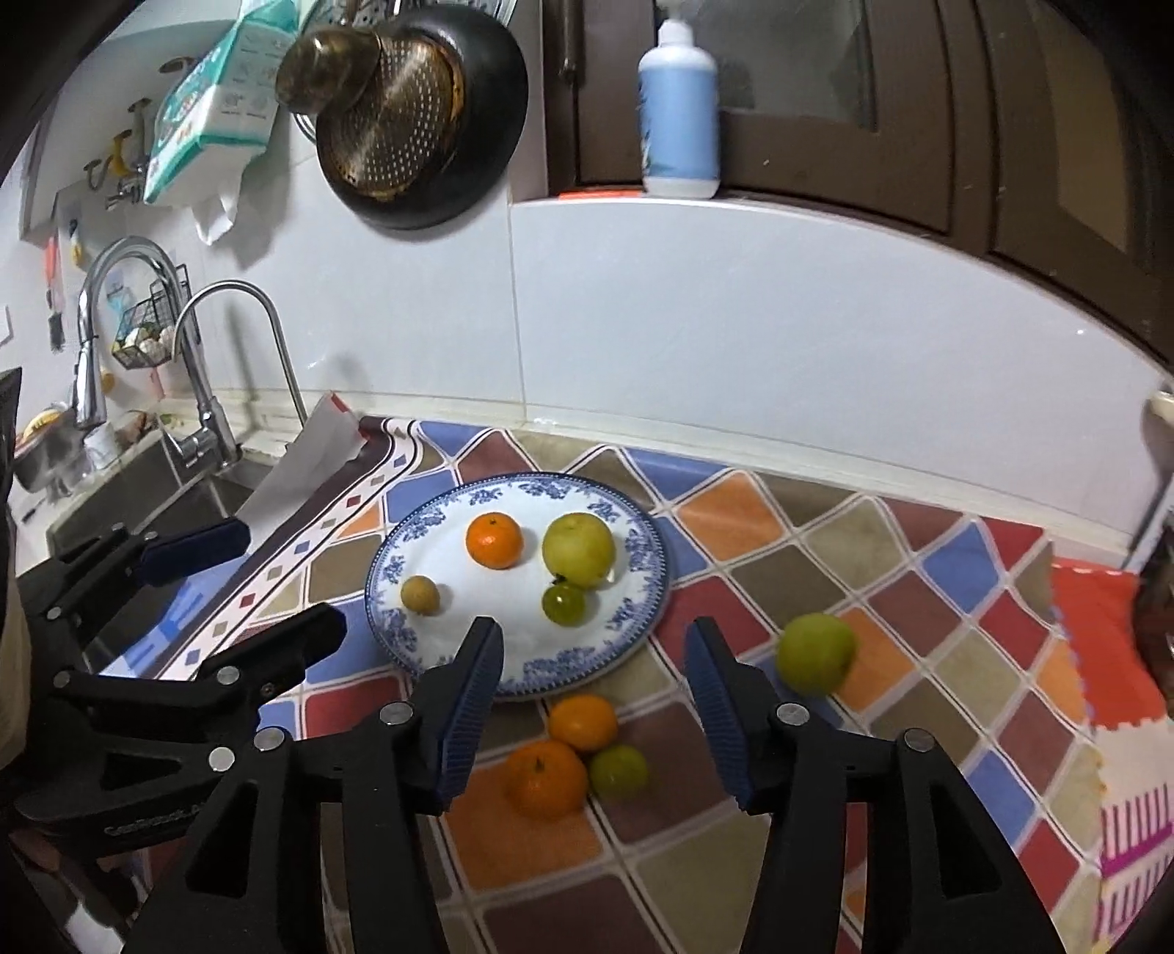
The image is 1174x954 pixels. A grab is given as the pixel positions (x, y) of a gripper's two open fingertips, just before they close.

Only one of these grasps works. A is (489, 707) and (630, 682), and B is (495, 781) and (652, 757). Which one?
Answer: B

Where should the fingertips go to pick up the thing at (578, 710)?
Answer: [[503, 820], [632, 717]]

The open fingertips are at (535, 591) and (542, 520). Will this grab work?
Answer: No

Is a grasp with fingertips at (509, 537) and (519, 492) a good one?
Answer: No

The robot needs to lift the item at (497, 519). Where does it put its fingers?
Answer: [[492, 594], [523, 522]]

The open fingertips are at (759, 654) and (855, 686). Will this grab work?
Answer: Yes

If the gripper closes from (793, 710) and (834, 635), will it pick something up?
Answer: Yes

